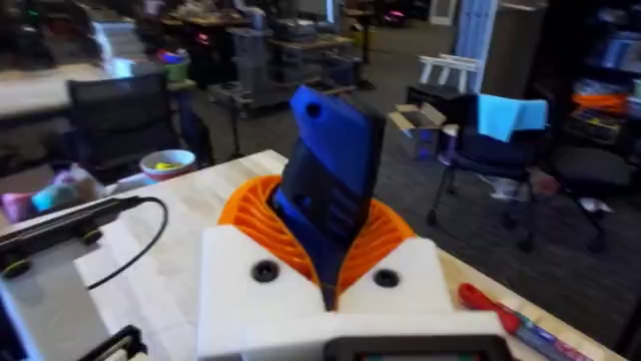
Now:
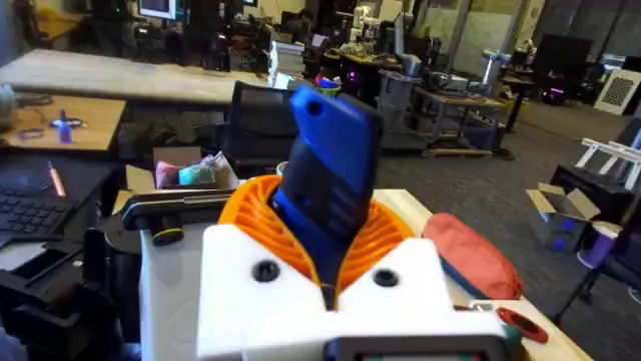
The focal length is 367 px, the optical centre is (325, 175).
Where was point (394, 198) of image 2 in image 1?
[263, 160]
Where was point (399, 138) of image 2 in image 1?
[269, 94]
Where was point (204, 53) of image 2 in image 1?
[14, 51]
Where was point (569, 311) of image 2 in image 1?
[440, 205]
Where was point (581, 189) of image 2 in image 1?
[428, 101]
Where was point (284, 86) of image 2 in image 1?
[127, 73]
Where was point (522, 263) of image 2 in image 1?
[397, 177]
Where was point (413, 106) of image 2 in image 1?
[273, 59]
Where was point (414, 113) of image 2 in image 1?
[276, 66]
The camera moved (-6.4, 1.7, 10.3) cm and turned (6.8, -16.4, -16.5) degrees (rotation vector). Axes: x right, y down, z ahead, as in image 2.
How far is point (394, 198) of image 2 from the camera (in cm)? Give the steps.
Match in image 1: (263, 160)
Lens distortion: small
Without the rotation = (263, 160) rotated by (-6.8, 16.4, 16.5) degrees = (368, 201)
Disparity in x = 368 - 394 = -26 px
Pixels from centre = 368 - 325 = 43 px
Depth = (focal length * move right - pixels from centre * move ahead) / disparity = (367 * (-6.4) - 43 * 10.3) / (-26) = (-2348.8 - 442.9) / (-26) = -2791.7 / (-26) = 107.4 cm
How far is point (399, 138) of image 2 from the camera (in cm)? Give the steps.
Match in image 1: (269, 94)
Lens distortion: small
Without the rotation = (269, 94) rotated by (-6.8, 16.4, 16.5) degrees = (392, 141)
Disparity in x = 392 - 399 = -7 px, too small to triangulate
Depth by eye: about 426.0 cm
